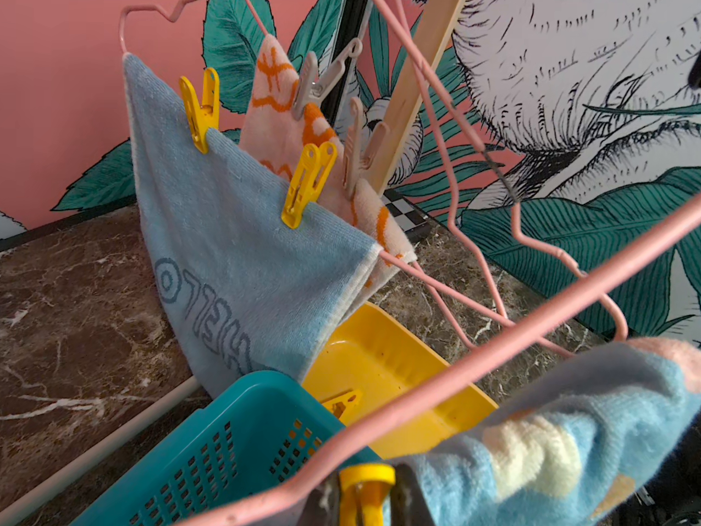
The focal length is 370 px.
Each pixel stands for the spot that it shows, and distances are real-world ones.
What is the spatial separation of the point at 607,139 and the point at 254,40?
593mm

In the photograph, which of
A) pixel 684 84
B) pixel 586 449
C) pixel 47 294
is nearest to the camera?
pixel 586 449

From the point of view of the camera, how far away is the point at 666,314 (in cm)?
65.0

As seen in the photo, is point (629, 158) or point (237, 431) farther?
point (629, 158)

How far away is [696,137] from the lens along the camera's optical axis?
1.761 feet

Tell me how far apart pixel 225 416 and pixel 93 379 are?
0.562 ft

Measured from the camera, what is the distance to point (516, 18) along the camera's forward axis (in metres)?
0.61

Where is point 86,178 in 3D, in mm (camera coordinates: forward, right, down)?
(493, -345, -103)

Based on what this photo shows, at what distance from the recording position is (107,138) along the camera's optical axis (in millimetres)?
491

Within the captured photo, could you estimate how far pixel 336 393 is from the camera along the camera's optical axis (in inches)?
16.45

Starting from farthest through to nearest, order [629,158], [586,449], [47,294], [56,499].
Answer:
[629,158] > [47,294] > [56,499] > [586,449]

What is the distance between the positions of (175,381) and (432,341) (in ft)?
1.08

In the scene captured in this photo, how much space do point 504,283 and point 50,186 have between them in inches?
27.32

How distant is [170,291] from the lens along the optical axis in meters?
0.38

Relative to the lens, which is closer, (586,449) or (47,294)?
(586,449)

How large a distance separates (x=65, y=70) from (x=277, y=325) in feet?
1.24

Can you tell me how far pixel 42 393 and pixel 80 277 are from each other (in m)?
0.13

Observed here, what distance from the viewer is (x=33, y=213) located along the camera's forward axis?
1.510ft

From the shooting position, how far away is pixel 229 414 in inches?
10.75

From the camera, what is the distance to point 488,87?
26.50 inches

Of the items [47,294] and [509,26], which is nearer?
[47,294]

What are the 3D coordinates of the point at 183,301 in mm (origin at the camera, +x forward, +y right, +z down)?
(374, -168, 36)

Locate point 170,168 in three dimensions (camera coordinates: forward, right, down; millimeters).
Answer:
(310, -148, -72)
